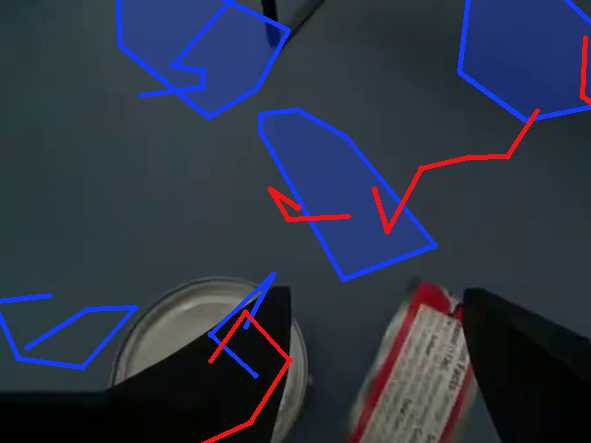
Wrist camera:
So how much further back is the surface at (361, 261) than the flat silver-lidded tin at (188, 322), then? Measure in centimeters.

4.4 centimetres

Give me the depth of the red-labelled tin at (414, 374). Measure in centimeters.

13.2 centimetres

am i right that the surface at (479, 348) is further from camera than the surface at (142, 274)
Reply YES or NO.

NO

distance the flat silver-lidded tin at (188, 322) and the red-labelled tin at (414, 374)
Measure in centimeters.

11.3 centimetres

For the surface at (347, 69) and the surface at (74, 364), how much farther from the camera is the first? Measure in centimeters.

7.9 centimetres

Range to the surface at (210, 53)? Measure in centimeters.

33.5 centimetres

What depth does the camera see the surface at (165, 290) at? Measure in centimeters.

25.3 centimetres

